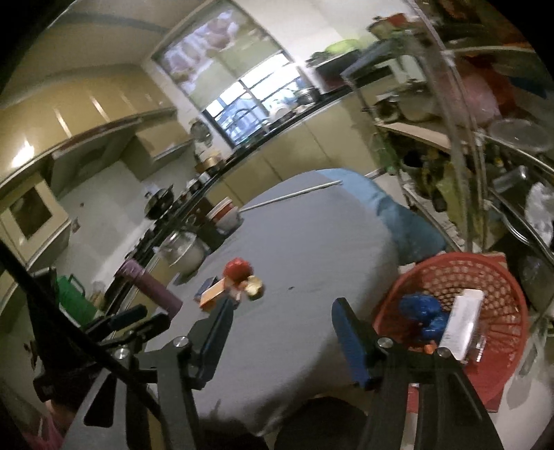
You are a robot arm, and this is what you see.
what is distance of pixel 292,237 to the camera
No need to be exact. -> Close to 0.49 meters.
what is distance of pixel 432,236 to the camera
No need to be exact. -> Close to 0.44 meters.
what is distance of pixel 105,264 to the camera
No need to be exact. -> Close to 1.09 meters.
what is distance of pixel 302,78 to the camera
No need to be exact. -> Close to 1.70 meters.
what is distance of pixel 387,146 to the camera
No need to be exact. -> Close to 0.92 meters.
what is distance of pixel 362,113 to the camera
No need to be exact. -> Close to 1.29 meters.
